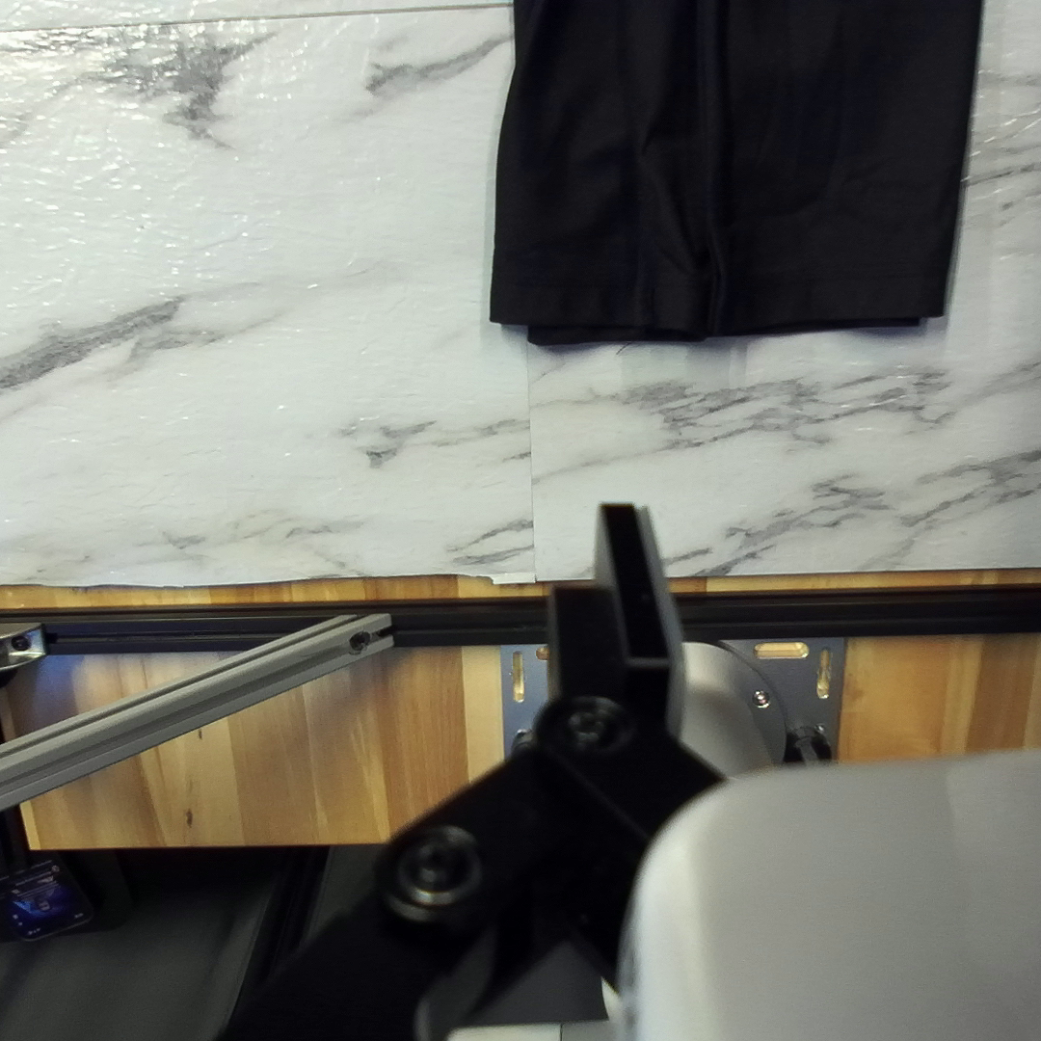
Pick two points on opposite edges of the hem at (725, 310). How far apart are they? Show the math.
Actual size: about 21.0 cm
Opposite edges: (491, 313), (944, 308)
Size in the image = sqrt((944 - 491)^2 + (313 - 308)^2) = 453 px
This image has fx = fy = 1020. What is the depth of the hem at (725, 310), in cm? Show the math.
Depth = focal length * actual size / size in the image = 1020 * 21.0 / 453 = 47.3 cm
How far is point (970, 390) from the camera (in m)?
0.500
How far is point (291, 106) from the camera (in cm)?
46.6
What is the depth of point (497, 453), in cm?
51.9
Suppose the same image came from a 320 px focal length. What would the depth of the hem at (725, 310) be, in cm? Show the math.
Depth = focal length * actual size / size in the image = 320 * 21.0 / 453 = 14.8 cm
